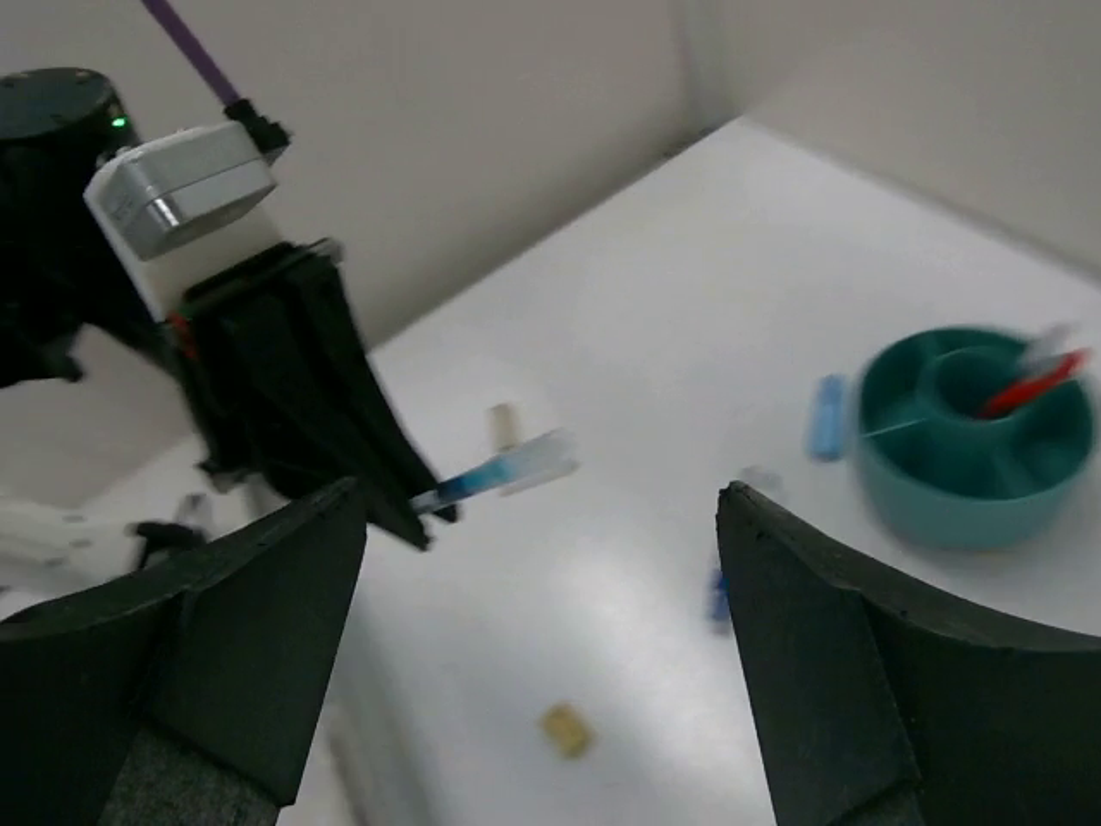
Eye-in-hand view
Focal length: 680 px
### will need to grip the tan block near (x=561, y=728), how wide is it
I'd say 3.9 centimeters.

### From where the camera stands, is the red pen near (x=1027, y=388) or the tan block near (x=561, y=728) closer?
It looks like the red pen is nearer.

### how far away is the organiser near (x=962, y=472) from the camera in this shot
I'd estimate 46.5 centimeters.

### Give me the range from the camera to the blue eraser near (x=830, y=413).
Estimated at 58.1 centimeters.

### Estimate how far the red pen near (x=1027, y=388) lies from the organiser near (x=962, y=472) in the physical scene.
~7.5 centimeters

